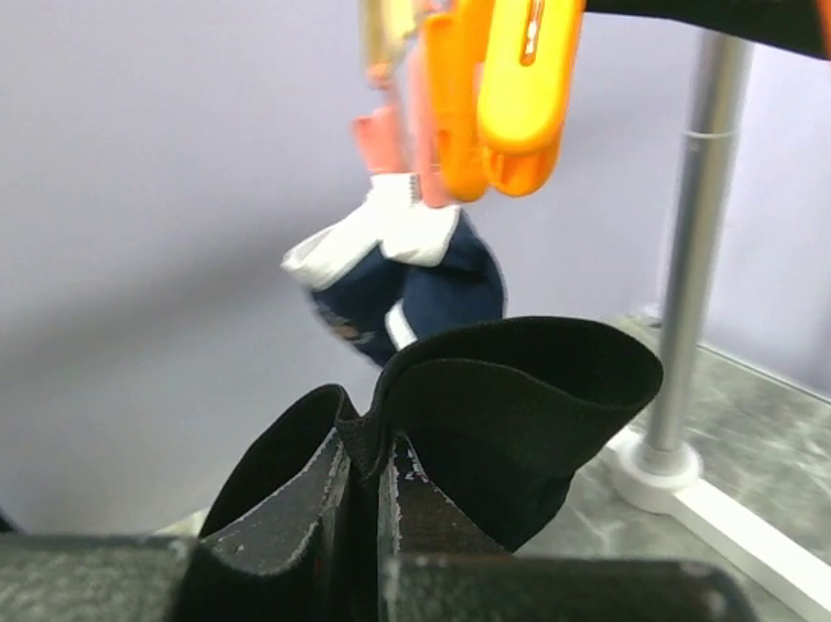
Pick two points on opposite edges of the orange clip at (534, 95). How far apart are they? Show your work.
Actual size ≈ 1.5 cm
Opposite edges: (481, 86), (567, 101)
Size in pixels = √((567 − 481)² + (101 − 86)²) = 87 px
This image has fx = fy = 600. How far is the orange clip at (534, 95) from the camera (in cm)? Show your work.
Distance from the camera = focal length × actual size / size in pixels = 600 × 1.5 / 87 = 10.3 cm
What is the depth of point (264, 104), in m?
0.36
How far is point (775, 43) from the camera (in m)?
0.12
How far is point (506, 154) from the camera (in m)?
0.10
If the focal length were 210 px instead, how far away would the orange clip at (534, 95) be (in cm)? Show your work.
Distance from the camera = focal length × actual size / size in pixels = 210 × 1.5 / 87 = 3.6 cm
